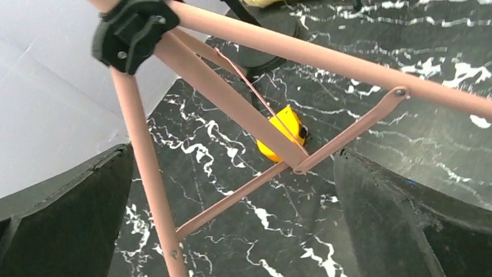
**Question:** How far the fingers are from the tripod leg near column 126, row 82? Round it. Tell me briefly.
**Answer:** That's about 10 cm.

